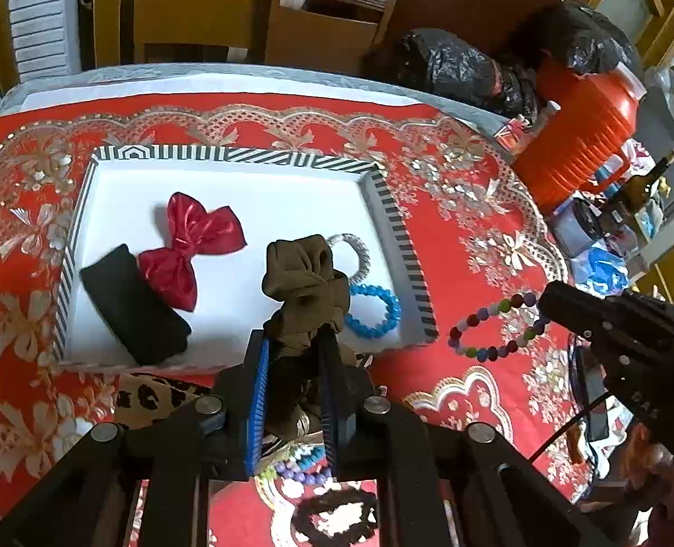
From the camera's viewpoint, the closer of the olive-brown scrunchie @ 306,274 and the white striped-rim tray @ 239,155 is the olive-brown scrunchie.
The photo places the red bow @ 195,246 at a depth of 11.2 in.
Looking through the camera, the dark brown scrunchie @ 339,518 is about 9.2 in away.
